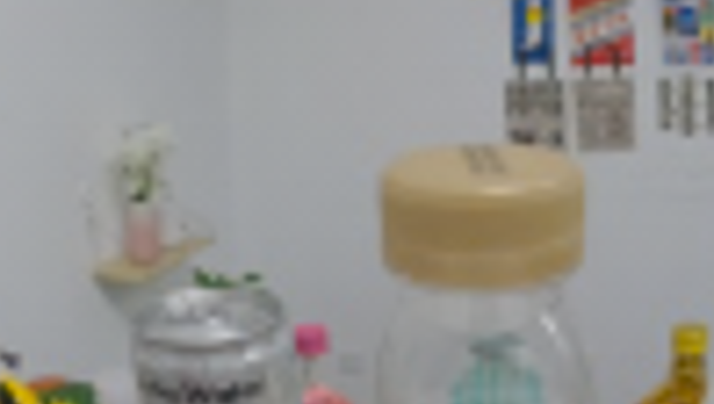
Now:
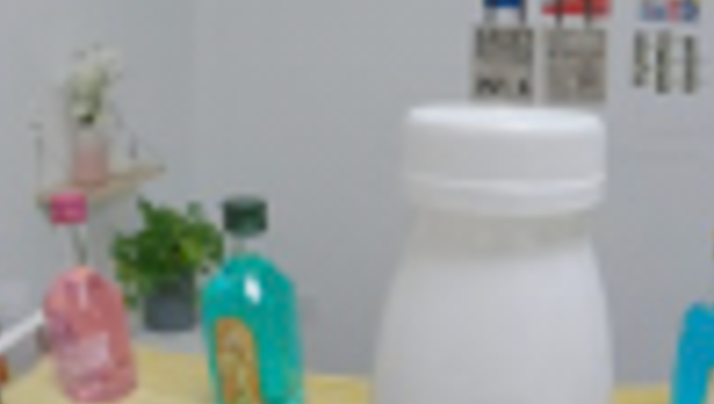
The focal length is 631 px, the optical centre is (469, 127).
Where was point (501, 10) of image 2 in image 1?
[530, 66]
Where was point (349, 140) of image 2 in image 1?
hidden
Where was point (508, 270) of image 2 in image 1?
out of view
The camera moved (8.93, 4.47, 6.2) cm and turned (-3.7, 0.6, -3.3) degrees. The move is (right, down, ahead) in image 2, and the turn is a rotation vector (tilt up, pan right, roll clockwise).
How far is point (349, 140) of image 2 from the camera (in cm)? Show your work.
Match in image 1: hidden, so can't triangulate
Depth by eye: about 197.4 cm
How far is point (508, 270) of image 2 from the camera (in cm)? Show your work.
Match in image 1: out of view, so can't triangulate
Depth by eye: about 10.7 cm
